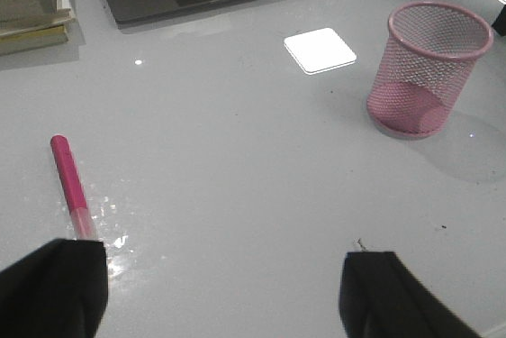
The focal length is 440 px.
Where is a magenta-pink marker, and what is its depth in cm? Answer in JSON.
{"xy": [71, 184], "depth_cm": 39.1}
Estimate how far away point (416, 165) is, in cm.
42.3
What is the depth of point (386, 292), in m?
0.092
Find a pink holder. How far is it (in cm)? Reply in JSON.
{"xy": [429, 67], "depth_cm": 37.8}
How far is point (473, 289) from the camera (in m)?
0.344
